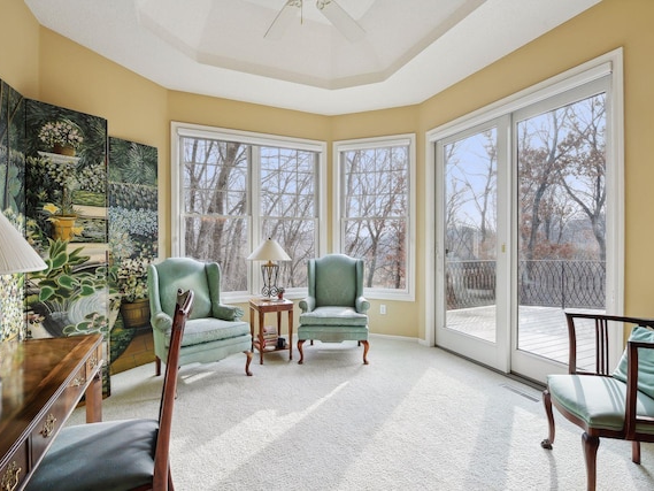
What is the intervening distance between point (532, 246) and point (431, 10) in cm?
210

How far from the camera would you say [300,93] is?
12.7 feet

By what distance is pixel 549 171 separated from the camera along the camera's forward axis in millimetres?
2824

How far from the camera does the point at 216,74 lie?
346 cm

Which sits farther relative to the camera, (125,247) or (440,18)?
(125,247)

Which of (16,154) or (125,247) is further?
(125,247)

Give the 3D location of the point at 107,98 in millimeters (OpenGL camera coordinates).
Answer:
(-1983, 1331, -3240)

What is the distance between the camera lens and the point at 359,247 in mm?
4506

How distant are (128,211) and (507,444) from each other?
11.6 feet

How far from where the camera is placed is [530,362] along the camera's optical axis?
2.95 meters

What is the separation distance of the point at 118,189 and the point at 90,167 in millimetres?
493

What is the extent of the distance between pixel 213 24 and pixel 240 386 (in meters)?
3.19

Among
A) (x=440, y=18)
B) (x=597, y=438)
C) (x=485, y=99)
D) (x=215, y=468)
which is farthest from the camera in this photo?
(x=485, y=99)

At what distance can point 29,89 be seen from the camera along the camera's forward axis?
2639 millimetres

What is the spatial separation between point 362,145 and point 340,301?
6.38 feet

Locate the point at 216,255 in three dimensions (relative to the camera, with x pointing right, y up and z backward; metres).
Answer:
(-1.27, -0.12, -4.10)

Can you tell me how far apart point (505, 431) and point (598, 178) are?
1874 millimetres

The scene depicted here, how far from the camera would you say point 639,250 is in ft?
7.07

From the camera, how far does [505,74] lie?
3.08m

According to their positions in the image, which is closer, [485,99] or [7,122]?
[7,122]

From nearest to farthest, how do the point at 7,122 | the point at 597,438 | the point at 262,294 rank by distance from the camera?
the point at 597,438 → the point at 7,122 → the point at 262,294

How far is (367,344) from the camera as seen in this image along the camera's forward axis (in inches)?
138

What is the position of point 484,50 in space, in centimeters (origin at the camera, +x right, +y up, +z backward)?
(135, 167, -297)
